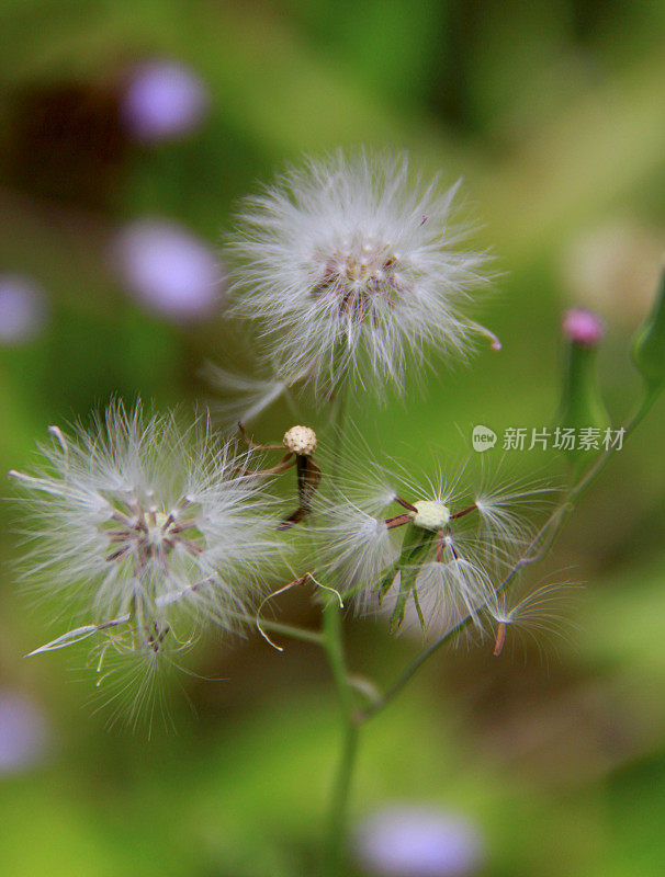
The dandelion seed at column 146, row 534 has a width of 2.0 cm.
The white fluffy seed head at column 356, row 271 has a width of 1.9 cm.
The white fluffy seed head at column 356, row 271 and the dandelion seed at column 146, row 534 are 2.5 cm apart.
